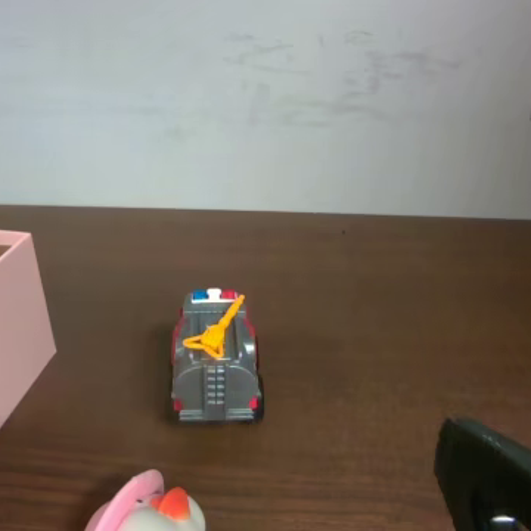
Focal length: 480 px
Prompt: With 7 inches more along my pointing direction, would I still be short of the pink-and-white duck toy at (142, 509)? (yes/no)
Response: No

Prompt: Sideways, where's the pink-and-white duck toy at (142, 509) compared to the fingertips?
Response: Left by 0.036 metres

